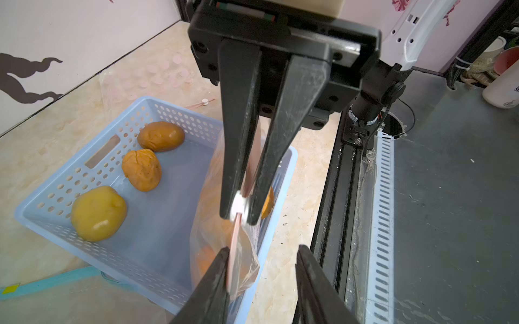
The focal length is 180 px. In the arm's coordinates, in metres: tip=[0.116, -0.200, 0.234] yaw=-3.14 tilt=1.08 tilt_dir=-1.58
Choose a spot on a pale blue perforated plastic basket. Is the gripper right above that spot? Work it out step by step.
Pale blue perforated plastic basket: at (143, 255)
Where the gripper would land: (260, 279)
Gap right in the image ≈ -0.187 m
Gap up in the image ≈ 0.029 m
Image right, in the arm's axes = (cos(yaw), sin(yaw)) = (cos(-3.14), sin(-3.14)) = (-1.000, -0.002)
Image up, in the arm's axes = (-sin(yaw), cos(yaw)) = (0.002, -1.000)
Move = gap right · image right + gap up · image up = -0.187 · (-1.000, -0.002) + 0.029 · (0.002, -1.000) = (0.187, -0.029) m
New position = tip + move = (0.116, -0.200) + (0.187, -0.029) = (0.303, -0.229) m
Distance to move = √(0.187² + (-0.029)²) = 0.189 m
Lined up (within 0.02 m)? 0.189 ≥ 0.02, so no
